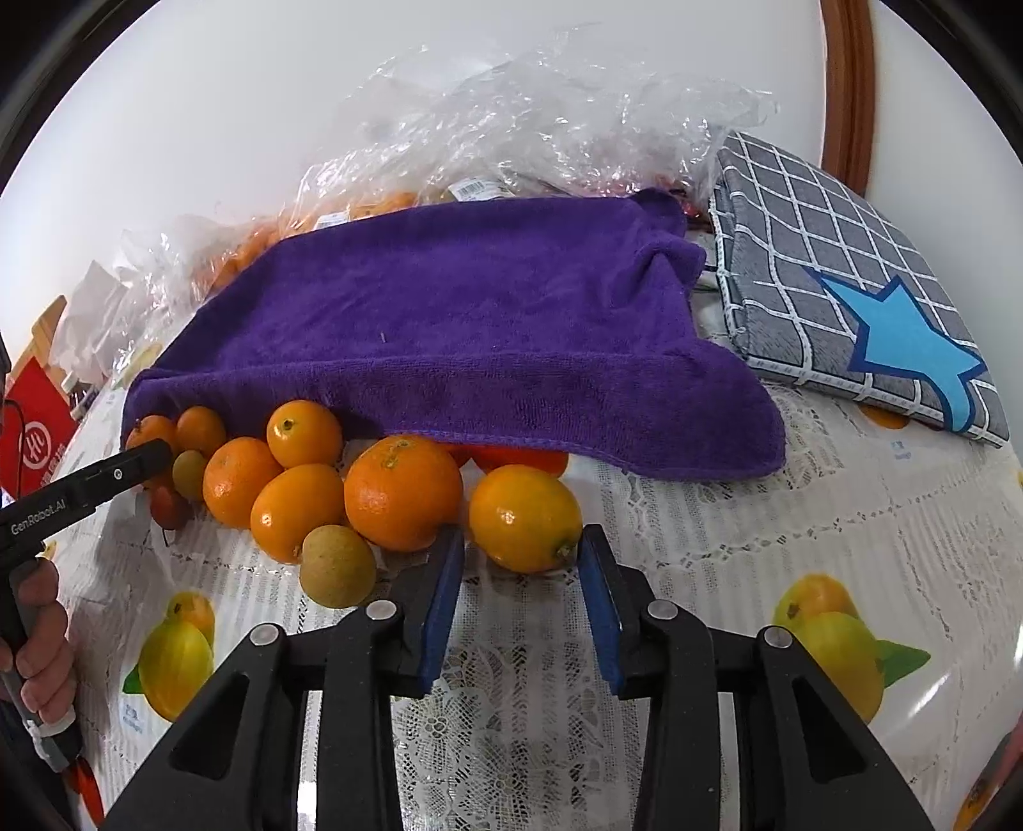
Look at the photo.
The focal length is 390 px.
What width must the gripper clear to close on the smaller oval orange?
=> Looks like 35 mm.
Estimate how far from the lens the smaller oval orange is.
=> It's 108 mm away.
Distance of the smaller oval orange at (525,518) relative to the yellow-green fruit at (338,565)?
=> Estimated: 59 mm.
